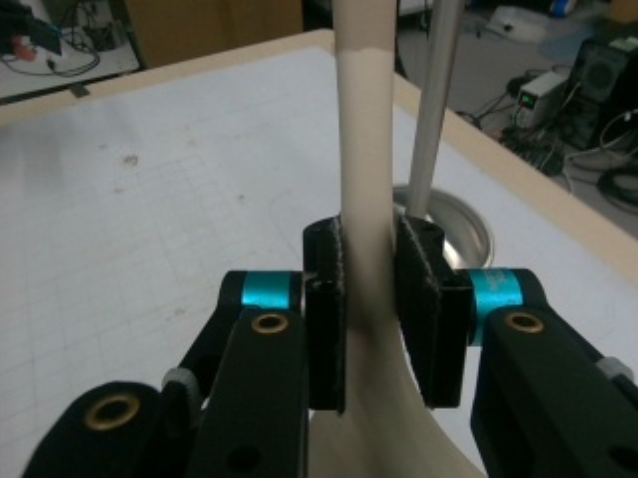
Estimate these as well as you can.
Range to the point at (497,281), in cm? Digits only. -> 7.8
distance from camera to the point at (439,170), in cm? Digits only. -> 47.4
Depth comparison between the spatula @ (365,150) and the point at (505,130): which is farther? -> point at (505,130)
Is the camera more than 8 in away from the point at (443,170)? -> yep
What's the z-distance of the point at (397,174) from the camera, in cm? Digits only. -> 47.3
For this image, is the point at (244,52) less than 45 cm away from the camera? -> nope
